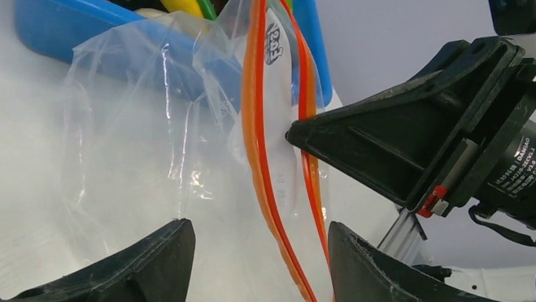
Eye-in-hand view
Q: Say whether the blue plastic bin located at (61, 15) is less than 0.1 meters from the pincer tips. (yes/no)
A: no
Q: Robot, how far are your fingertips from the bag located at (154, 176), in m?
A: 0.283
